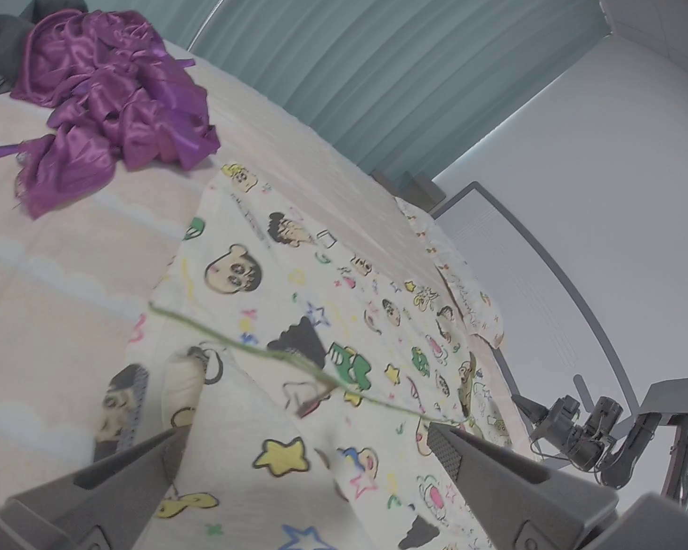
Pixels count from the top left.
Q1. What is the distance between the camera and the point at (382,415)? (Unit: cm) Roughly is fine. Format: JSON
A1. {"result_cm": 18}

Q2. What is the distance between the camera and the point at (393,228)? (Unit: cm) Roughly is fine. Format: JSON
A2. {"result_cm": 78}

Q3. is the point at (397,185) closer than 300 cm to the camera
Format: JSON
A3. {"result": true}

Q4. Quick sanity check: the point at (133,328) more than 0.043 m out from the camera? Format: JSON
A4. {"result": true}

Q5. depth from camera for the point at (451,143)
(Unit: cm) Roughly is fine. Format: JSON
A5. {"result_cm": 155}

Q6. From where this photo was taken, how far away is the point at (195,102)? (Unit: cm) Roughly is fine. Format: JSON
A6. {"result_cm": 21}

